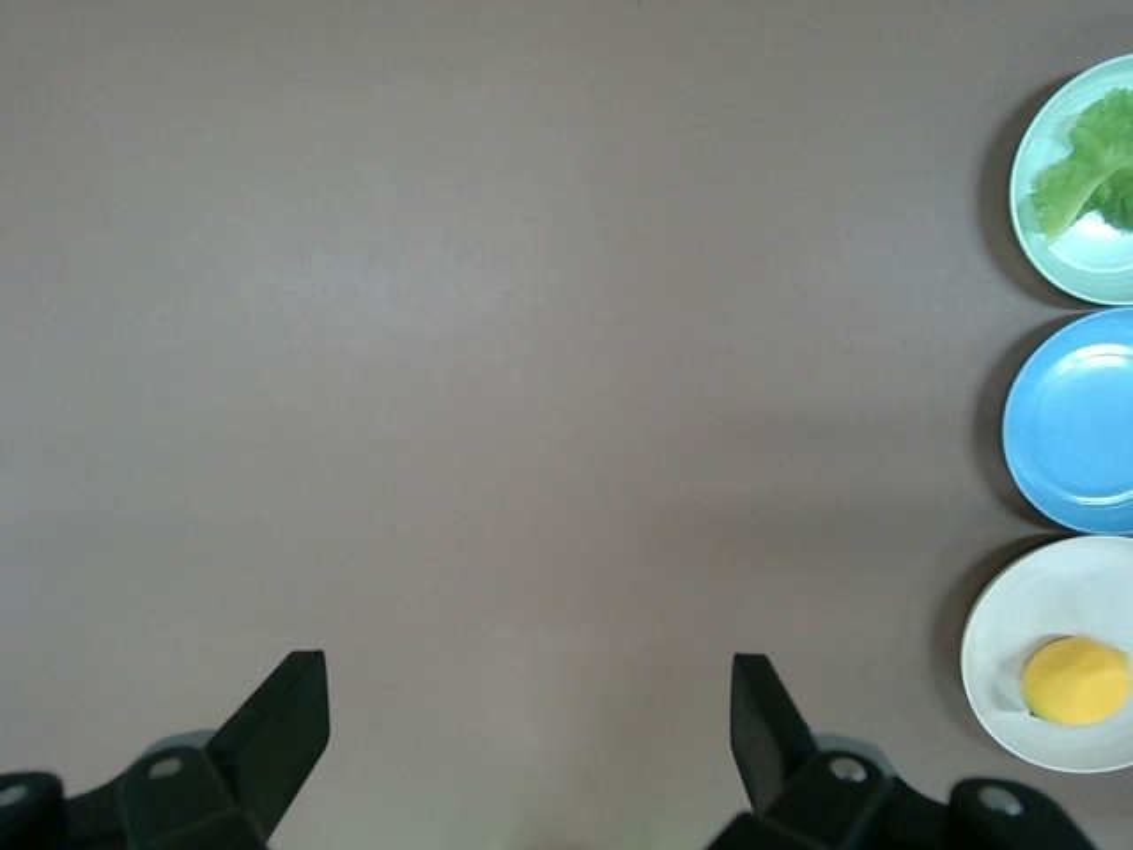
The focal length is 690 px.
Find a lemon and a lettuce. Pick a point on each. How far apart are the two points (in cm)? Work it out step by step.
Lemon: at (1075, 679), depth: about 59.8 cm
Lettuce: at (1091, 170), depth: about 56.5 cm
Gap in the image plane: about 43.4 cm
Depth gap = 59.8 - 56.5 = 3.3 cm
Straight-line distance = sqrt(gap in the image plane^2 + depth gap^2) = sqrt(43.4^2 + 3.3^2) = 43.5 cm
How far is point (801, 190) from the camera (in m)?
0.597
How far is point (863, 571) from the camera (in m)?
0.640
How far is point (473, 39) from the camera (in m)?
0.594
